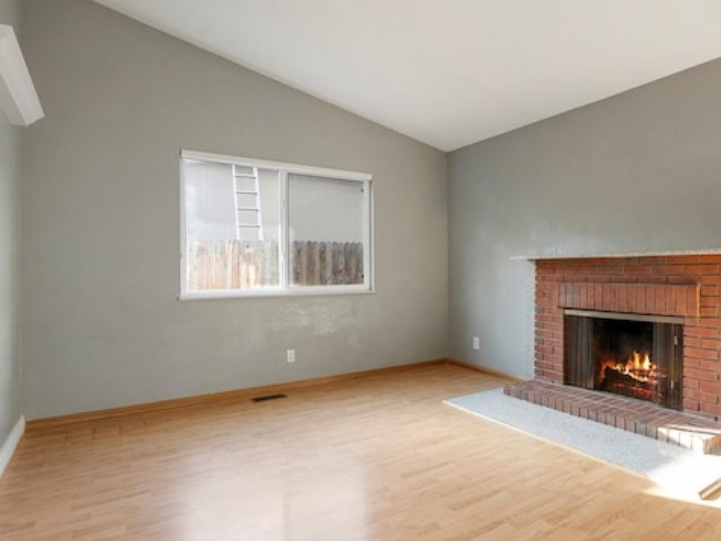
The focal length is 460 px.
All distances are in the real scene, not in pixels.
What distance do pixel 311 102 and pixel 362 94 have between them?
1.82 ft

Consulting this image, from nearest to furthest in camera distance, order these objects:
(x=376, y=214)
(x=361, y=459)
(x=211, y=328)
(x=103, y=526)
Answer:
1. (x=103, y=526)
2. (x=361, y=459)
3. (x=211, y=328)
4. (x=376, y=214)

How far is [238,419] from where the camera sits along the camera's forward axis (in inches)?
141

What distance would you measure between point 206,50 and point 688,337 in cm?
445

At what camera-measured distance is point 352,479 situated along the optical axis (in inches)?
97.2

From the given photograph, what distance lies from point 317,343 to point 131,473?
2124 mm

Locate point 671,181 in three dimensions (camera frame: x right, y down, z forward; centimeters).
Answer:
(228, -66, 316)

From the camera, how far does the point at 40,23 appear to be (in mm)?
3500

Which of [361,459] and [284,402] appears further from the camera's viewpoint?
[284,402]

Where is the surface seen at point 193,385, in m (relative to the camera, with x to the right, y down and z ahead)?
(-1.40, 0.97, 3.99)

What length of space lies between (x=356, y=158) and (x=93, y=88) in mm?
2311

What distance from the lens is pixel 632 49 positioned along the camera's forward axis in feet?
9.53

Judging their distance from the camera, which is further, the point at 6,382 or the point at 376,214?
the point at 376,214

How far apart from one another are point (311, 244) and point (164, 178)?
1.44 metres

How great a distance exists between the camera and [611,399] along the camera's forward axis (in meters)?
3.45

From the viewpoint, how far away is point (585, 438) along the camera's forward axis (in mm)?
2855

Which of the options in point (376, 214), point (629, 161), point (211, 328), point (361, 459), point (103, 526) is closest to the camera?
point (103, 526)

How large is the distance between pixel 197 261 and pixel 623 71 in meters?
3.72

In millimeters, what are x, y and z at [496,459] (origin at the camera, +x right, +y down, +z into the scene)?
(808, 1120, 2636)

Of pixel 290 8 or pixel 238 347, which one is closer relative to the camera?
pixel 290 8

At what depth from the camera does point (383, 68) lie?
3.76m

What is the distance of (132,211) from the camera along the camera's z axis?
3802mm

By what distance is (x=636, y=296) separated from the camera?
333cm
